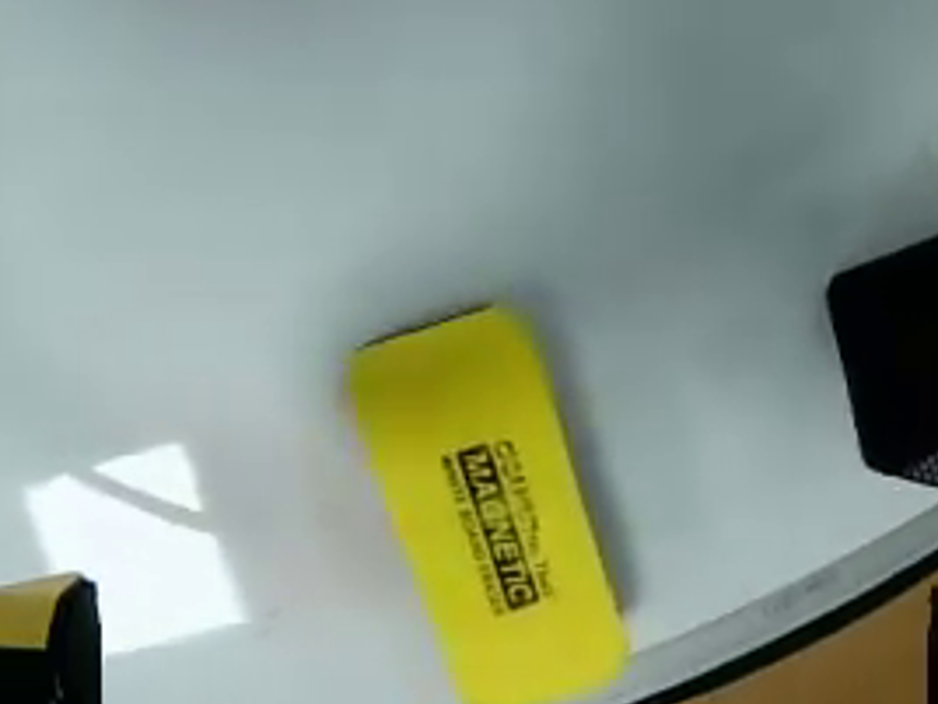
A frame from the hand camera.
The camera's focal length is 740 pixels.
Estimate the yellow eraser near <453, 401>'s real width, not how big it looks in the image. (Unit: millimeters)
Approx. 47 millimeters.
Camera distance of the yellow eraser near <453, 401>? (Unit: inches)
Approx. 7.1 inches.
